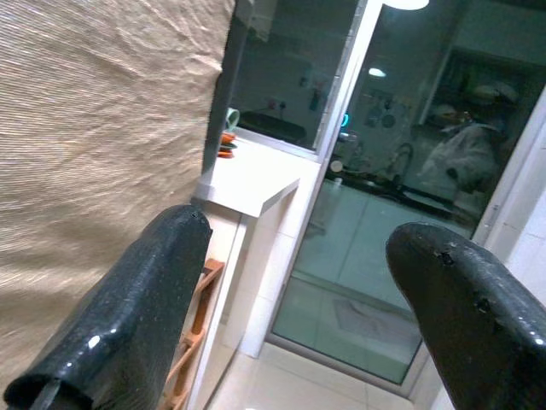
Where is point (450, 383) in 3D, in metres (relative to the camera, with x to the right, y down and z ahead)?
(0.040, 0.039, 0.076)

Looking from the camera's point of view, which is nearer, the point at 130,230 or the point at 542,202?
the point at 130,230

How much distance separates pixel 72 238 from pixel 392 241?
26.8 centimetres

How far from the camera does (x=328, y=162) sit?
43.72 inches

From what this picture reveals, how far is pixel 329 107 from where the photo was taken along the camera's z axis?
1050mm

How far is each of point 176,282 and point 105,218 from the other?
266 millimetres

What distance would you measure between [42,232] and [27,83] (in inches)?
4.14

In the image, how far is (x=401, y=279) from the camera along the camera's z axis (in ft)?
0.320

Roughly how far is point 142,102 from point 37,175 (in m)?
0.109

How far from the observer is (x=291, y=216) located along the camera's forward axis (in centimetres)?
109.3

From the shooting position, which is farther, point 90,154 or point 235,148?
point 235,148

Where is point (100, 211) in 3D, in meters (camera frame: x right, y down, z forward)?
(-0.145, 0.006, 0.305)

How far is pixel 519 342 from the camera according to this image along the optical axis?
57 mm

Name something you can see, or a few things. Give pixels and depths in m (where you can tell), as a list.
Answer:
- glass door (384, 213)
- beige woven cover (95, 153): 0.280 m

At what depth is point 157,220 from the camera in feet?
0.286

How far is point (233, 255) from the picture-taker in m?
0.729

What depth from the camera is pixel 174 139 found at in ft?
1.269

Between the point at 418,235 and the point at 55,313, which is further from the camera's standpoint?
the point at 55,313
